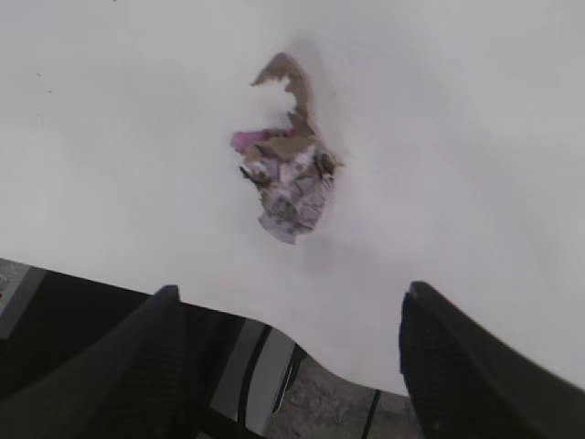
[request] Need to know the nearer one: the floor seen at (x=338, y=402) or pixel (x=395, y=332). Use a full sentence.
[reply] Between the floor seen at (x=338, y=402) and pixel (x=395, y=332), the one that comes first in depth is pixel (x=395, y=332).
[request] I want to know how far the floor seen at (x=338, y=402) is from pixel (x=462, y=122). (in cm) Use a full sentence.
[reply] The distance separating the floor seen at (x=338, y=402) and pixel (x=462, y=122) is roughly 123.0cm.
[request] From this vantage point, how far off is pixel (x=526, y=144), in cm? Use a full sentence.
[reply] The camera is separated from pixel (x=526, y=144) by 19.1cm.
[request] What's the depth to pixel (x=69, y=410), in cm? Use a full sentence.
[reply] The distance from the camera to pixel (x=69, y=410) comes out to 6.6cm.
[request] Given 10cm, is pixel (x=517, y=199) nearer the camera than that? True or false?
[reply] False
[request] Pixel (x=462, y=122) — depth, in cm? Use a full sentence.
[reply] The z-distance from the camera to pixel (x=462, y=122) is 19.1cm.
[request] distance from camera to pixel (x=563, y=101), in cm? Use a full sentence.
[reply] Seen from the camera, pixel (x=563, y=101) lies at a depth of 18.4cm.
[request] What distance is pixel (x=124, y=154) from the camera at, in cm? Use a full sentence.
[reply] Seen from the camera, pixel (x=124, y=154) lies at a depth of 21.3cm.
